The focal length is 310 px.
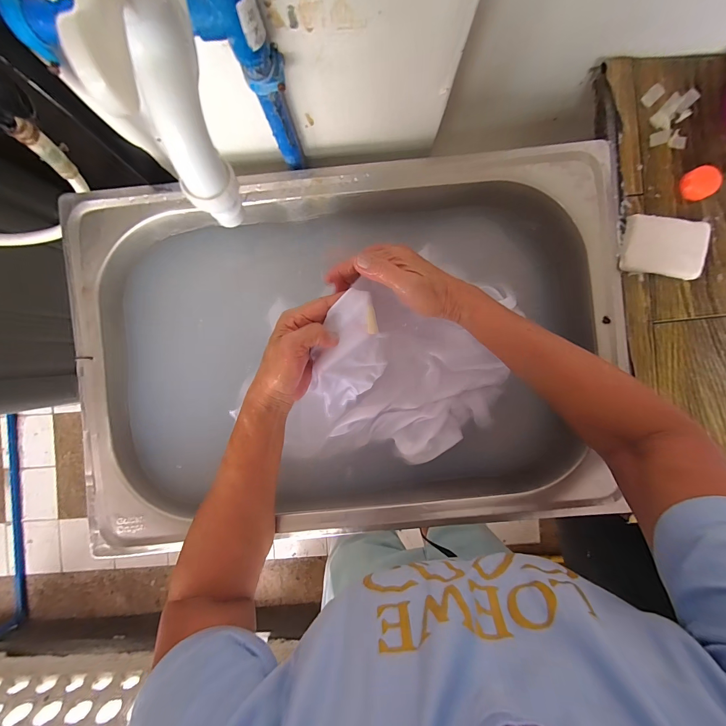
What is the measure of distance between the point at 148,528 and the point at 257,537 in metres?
0.143

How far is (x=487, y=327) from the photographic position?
0.979 ft

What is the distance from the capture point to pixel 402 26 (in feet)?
0.769

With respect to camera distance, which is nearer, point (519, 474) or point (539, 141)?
point (519, 474)

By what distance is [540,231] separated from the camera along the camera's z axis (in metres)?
0.364

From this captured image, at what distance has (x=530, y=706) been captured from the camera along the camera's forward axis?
0.154 meters

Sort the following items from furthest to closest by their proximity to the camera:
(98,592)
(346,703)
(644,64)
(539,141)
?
(98,592) > (539,141) > (644,64) > (346,703)

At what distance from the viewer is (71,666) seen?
102.4cm

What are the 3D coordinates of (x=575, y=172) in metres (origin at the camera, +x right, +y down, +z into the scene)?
(0.228, -0.205, 0.336)

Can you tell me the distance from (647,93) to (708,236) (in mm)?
167

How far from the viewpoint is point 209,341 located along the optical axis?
391mm

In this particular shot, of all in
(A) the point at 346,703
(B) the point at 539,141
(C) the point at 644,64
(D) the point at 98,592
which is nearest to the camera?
(A) the point at 346,703

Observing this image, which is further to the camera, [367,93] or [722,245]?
[722,245]

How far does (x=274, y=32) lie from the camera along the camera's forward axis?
0.743ft

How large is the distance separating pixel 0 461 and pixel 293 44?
1.729m

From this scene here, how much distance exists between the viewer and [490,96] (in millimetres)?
383

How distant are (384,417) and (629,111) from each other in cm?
42.8

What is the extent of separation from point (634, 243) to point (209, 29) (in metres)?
0.412

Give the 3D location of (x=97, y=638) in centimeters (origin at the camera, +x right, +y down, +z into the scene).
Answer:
(-99.9, 103.7, 117.7)

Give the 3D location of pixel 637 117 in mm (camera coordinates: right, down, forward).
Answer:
(295, -263, 336)

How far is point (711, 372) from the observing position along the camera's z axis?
0.340 meters

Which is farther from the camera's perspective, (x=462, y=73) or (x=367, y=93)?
(x=462, y=73)

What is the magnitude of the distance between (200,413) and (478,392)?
349mm
